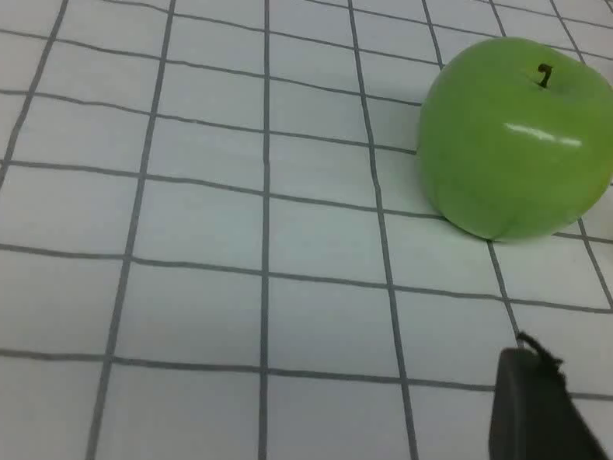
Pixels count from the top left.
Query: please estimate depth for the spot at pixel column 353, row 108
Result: About 0.330m.
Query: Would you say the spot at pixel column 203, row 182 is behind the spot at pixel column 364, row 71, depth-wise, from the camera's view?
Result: no
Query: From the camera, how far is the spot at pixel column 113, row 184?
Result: Roughly 0.264m from the viewpoint.
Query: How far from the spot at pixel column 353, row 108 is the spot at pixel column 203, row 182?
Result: It's about 0.091m.
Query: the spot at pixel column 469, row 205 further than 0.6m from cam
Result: no
